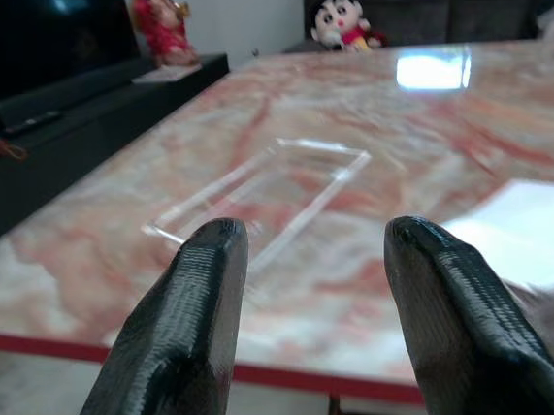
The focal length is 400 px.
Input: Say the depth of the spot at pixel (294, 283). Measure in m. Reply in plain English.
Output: It's 0.251 meters away.
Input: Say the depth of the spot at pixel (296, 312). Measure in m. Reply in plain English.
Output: It's 0.230 meters away.
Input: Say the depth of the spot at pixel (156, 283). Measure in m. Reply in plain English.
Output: It's 0.069 meters away.
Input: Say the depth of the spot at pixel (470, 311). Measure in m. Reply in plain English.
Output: It's 0.060 meters away.
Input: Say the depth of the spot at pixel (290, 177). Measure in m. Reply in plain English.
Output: It's 0.377 meters away.
